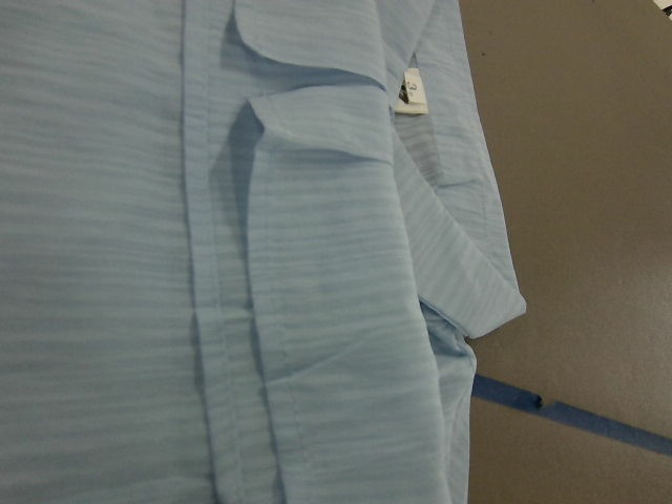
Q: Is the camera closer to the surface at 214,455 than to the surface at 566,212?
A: Yep
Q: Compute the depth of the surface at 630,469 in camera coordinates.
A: 259 millimeters
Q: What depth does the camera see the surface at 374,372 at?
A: 174 millimeters
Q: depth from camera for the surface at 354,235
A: 187 millimeters
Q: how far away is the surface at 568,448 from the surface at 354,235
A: 155 millimeters
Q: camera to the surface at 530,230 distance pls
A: 264 millimeters
